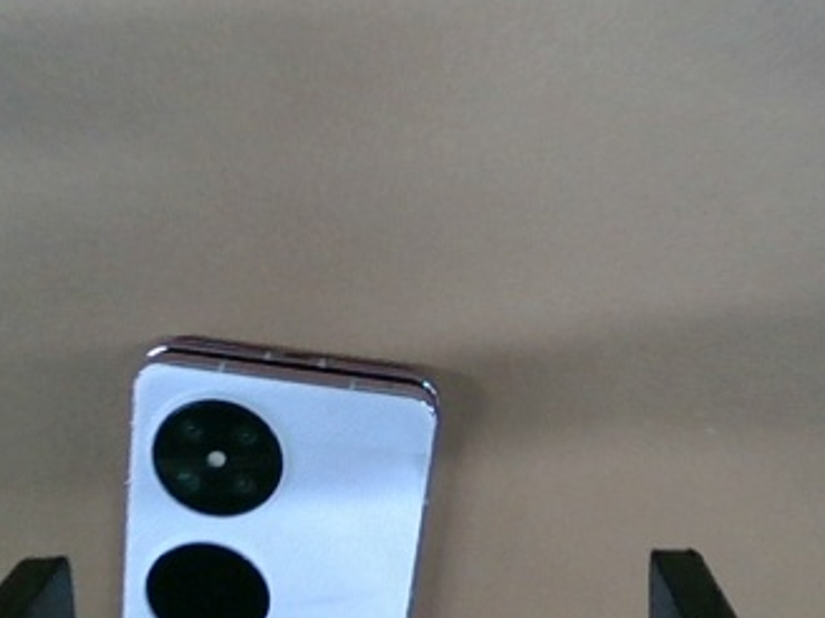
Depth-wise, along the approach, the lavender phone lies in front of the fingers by 7.1 cm.
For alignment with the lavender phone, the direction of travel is left.
